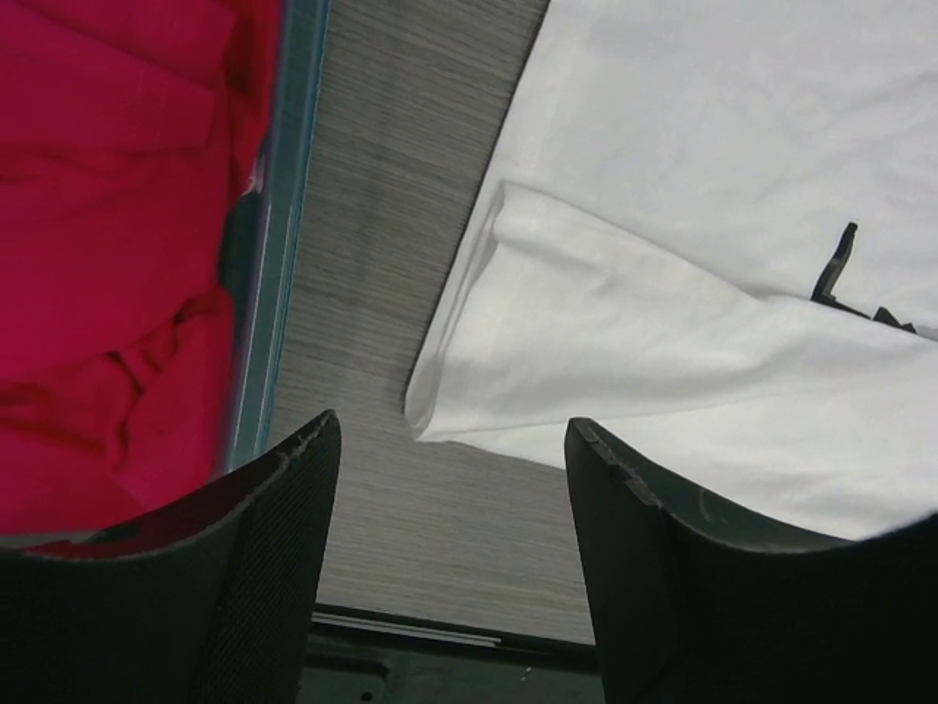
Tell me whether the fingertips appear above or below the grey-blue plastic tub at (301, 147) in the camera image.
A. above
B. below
B
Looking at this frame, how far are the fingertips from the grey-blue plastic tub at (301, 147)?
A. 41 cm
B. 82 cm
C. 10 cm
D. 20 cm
C
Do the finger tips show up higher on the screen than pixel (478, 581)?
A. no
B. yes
B
